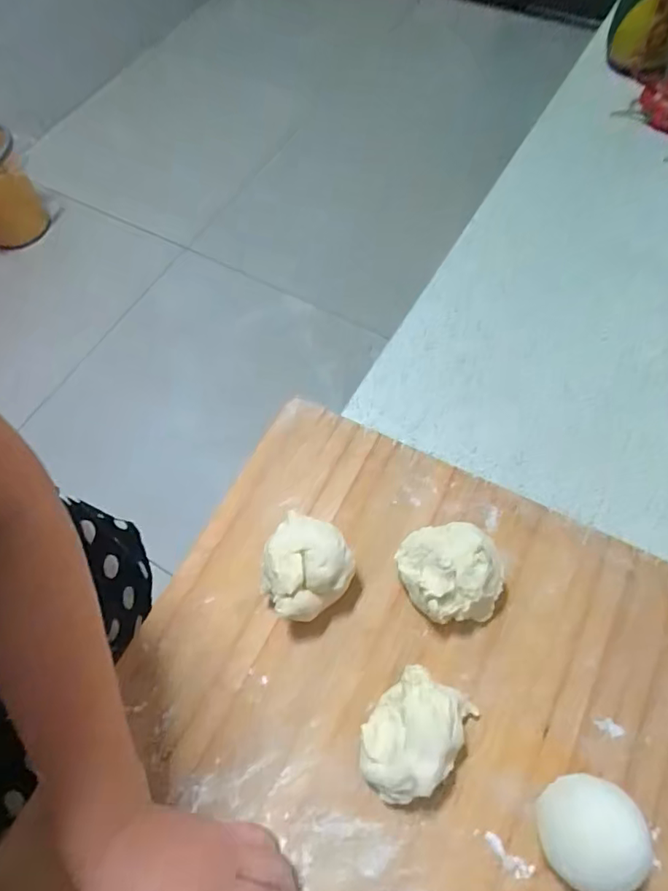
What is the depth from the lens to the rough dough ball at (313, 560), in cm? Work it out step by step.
Edges: (296, 512), (296, 622)
Actual span across the line of sight ≈ 8.3 cm
Span in the image = 622 - 512 = 110 px
Focal length ≈ 530 px
Depth = focal length × actual span / span in the image = 530 × 8.3 / 110 = 40.0 cm
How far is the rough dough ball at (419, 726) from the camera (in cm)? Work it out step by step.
Edges: (456, 689), (382, 800)
Actual span across the line of sight ≈ 8.8 cm
Span in the image = √((456 - 382)² + (800 - 689)²) = 133 px
Depth = focal length × actual span / span in the image = 530 × 8.8 / 133 = 35.1 cm
